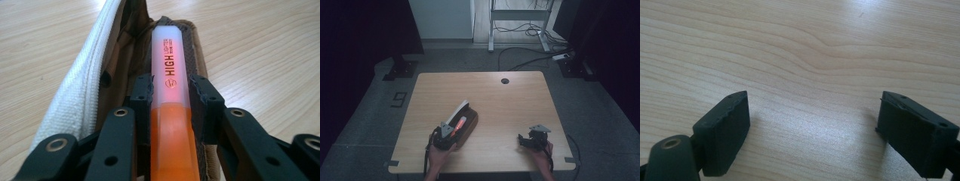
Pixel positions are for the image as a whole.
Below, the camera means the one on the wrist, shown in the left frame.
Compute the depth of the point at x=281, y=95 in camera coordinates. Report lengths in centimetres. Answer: 18.6 cm
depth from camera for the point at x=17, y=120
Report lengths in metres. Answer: 0.182 m
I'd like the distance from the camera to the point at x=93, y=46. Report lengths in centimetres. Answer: 10.2 cm
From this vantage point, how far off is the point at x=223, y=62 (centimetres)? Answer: 21.9 cm
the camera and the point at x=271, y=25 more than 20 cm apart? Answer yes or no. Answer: yes
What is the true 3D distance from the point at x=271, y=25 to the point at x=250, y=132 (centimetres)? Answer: 27.6 cm
